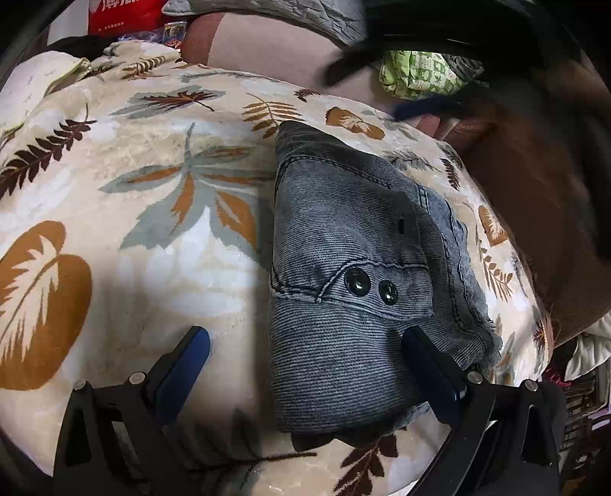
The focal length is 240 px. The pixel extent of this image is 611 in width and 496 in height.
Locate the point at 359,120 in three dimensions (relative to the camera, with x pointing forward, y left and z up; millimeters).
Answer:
(405, -112, 286)

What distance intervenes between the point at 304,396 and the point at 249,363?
0.148 feet

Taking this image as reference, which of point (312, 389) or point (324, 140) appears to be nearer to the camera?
point (312, 389)

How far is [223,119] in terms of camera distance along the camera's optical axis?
0.776ft

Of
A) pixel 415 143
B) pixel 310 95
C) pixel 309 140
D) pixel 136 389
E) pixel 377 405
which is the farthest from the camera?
pixel 415 143

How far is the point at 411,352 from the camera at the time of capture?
0.092m

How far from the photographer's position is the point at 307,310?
10.1 cm

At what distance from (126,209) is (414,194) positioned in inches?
9.46

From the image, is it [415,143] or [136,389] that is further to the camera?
[415,143]

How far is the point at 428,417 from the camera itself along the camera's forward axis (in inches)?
5.26

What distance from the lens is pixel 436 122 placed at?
58.5 centimetres

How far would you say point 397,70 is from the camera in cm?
41.6

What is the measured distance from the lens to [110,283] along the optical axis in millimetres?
103

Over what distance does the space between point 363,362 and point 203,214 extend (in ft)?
0.460

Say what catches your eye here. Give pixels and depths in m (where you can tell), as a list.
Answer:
- leaf-patterned blanket [133, 213]: 0.132 m
- green patterned cloth [420, 72]
- grey quilt [305, 15]
- grey-blue denim pants [354, 267]: 0.115 m
- red bag [122, 15]

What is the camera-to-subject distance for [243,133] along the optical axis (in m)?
0.233

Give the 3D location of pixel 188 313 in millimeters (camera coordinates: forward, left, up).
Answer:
(116, 64, -29)

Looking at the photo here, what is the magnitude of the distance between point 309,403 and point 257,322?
62 mm
